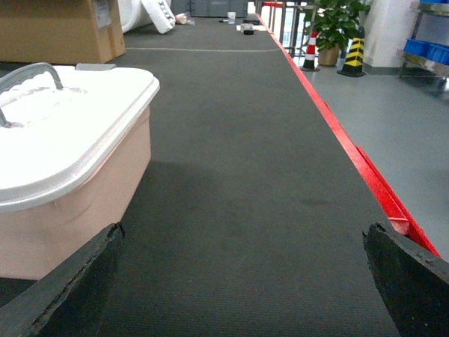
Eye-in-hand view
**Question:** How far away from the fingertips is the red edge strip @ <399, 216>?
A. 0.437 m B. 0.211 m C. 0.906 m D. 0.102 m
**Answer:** A

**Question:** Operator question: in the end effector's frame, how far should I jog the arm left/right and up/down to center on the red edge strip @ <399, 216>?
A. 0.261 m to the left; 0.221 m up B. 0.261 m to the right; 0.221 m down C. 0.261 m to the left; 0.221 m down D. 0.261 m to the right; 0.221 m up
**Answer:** B

